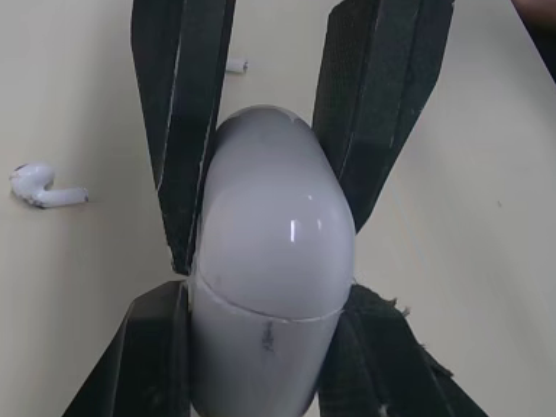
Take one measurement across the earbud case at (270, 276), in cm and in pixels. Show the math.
Actual size: about 2.0 cm
Opposite edges: (193, 262), (350, 291)
Apparent size = sqrt((350 - 193)^2 + (291 - 262)^2) = 160 px
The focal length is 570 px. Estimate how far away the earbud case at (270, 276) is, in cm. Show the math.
Distance = focal length * actual size / apparent size = 570 * 2.0 / 160 = 7.1 cm
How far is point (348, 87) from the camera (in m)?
0.086
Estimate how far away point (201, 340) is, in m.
0.075
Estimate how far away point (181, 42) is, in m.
0.083
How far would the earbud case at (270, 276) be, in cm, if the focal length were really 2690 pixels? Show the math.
Distance = focal length * actual size / apparent size = 2690 * 2.0 / 160 = 33.6 cm
